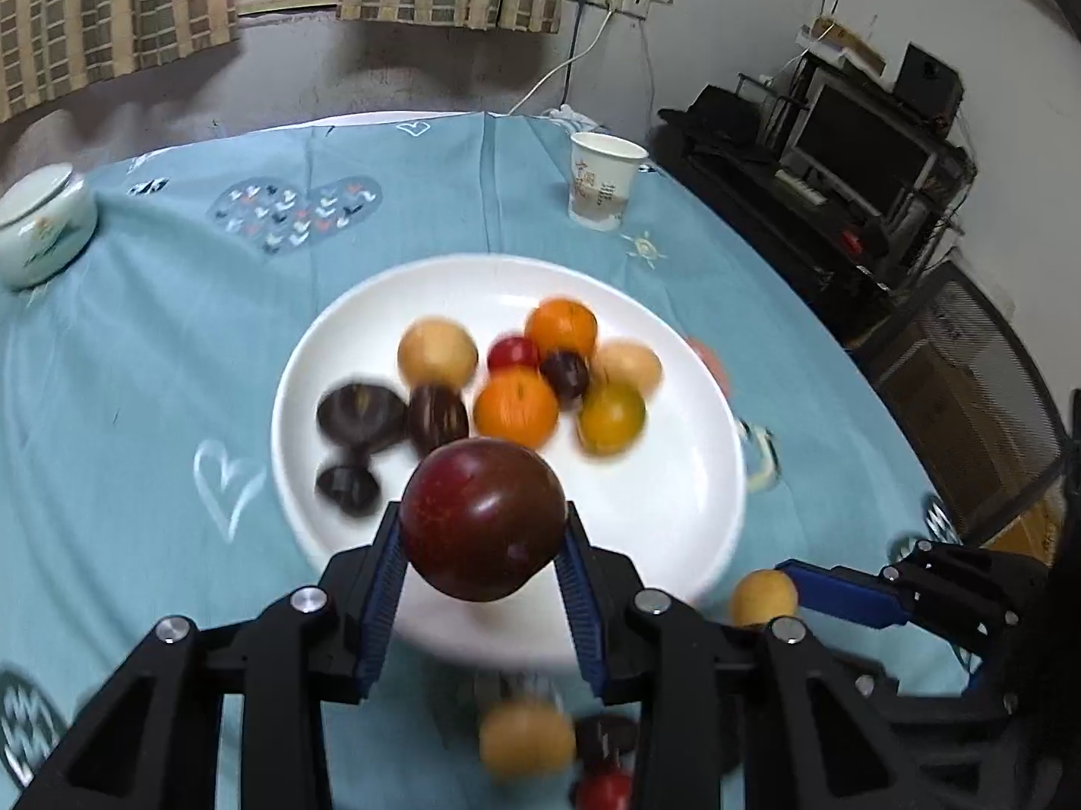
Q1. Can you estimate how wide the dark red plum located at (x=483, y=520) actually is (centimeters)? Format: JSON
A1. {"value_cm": 3.9}

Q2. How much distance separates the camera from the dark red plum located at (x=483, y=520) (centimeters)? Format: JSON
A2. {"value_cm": 9.6}

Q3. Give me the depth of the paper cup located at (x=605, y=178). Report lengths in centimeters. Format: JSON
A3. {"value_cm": 37.7}

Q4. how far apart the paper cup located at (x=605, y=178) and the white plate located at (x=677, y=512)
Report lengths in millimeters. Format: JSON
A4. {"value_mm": 294}

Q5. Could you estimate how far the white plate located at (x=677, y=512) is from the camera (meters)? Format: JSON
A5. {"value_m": 0.238}

